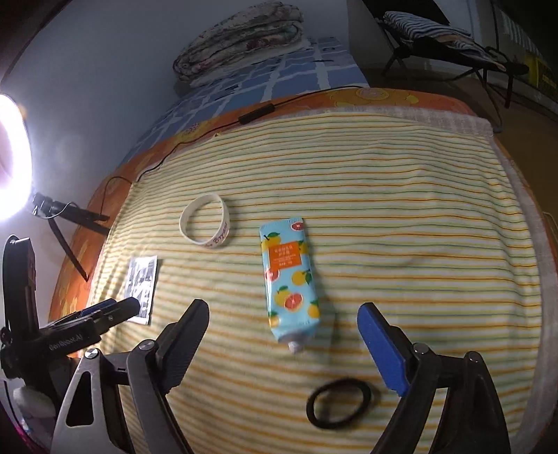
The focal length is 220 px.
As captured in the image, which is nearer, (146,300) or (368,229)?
(368,229)

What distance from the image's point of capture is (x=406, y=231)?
14.6cm

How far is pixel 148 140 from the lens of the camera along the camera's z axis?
700 millimetres

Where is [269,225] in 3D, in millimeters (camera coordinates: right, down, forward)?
(-8, -1, 181)

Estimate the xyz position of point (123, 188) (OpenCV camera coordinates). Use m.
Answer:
(-0.400, -0.106, 0.445)

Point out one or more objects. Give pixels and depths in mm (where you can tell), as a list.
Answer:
- black hair band (339, 403)
- light-blue fruit-print tube (289, 281): 146 mm
- chair (433, 47)

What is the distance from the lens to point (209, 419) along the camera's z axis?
11.0 cm

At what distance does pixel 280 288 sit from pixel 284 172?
0.12 meters

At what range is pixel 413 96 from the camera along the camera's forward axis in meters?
0.28

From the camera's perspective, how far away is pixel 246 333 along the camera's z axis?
14.4cm

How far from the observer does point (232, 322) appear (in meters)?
0.15

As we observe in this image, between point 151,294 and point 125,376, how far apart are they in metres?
0.17

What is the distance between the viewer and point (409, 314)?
115 mm

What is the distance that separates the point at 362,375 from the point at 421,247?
100mm

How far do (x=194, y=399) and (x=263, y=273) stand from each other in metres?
0.12

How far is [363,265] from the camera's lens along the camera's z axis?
14.4 cm

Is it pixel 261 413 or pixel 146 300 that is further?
pixel 146 300

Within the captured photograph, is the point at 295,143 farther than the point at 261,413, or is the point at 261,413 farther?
the point at 295,143
